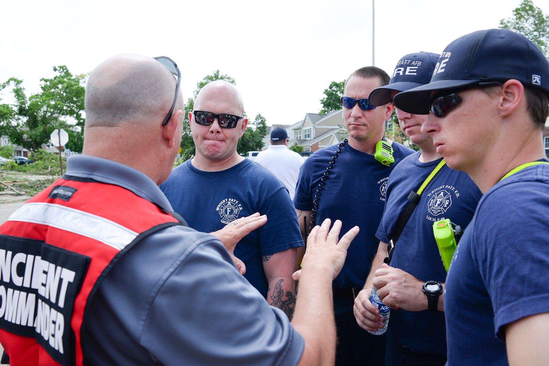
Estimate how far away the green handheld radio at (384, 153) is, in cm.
322.5
